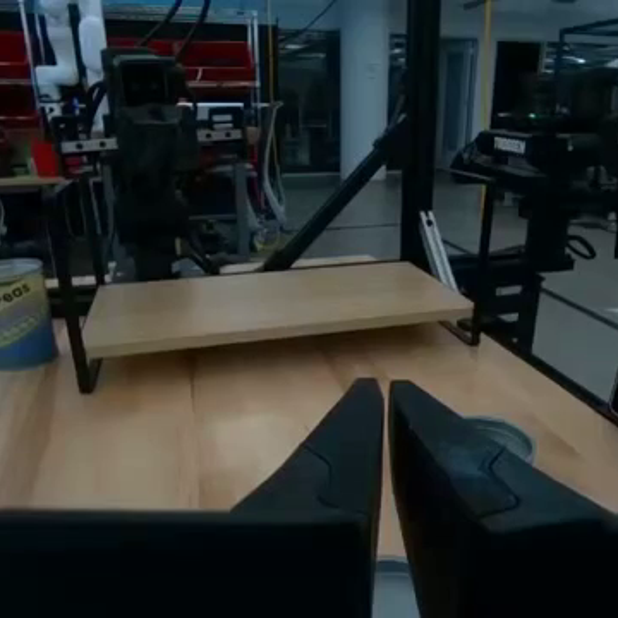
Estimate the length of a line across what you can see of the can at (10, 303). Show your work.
True size ~ 10.8 cm
Endpoints: (2, 261), (22, 367)
Apparent size = sqrt((22 - 2)**2 + (367 - 261)**2) = 108 px
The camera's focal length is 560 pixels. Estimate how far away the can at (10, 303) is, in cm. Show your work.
Depth = focal length * true size / apparent size = 560 * 10.8 / 108 = 56.0 cm
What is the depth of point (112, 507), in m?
0.367
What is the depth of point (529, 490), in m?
0.064
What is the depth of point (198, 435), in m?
0.448
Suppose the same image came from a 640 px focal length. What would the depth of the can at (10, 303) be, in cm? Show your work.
Depth = focal length * true size / apparent size = 640 * 10.8 / 108 = 64.0 cm
